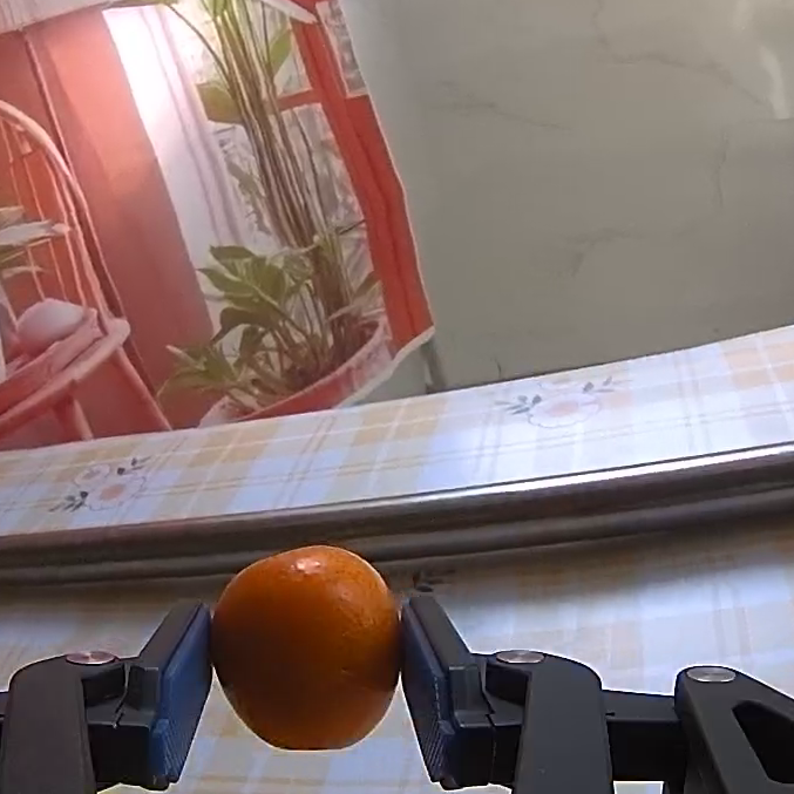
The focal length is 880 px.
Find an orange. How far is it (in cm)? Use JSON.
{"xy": [306, 644], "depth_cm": 13.1}
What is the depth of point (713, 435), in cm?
37.7
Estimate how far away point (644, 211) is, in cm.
132.3
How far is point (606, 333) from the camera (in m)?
1.436
